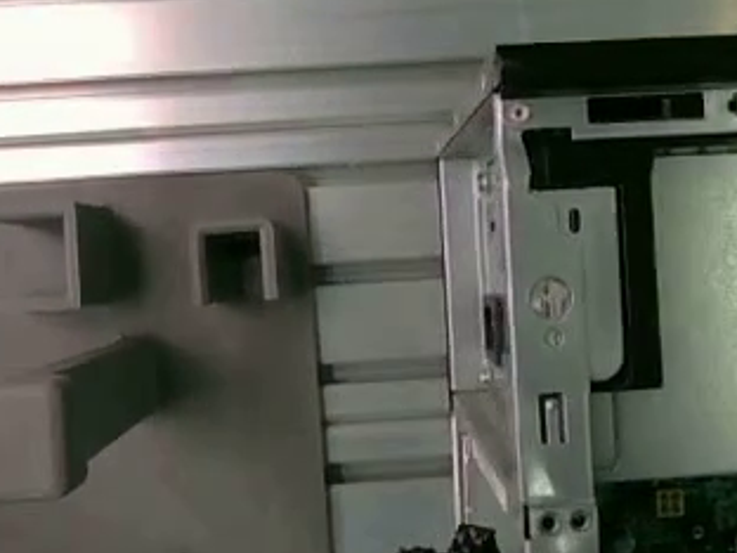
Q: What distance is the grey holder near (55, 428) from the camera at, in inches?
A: Around 9.2 inches.
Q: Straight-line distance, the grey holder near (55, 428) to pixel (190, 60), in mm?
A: Somewhere around 189 millimetres.
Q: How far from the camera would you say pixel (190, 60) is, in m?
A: Roughly 0.374 metres.
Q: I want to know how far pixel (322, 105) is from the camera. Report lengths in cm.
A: Roughly 37.5 centimetres.
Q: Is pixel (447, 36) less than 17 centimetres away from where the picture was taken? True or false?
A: False.
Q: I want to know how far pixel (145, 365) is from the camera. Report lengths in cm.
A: I'd say 35.8 centimetres.
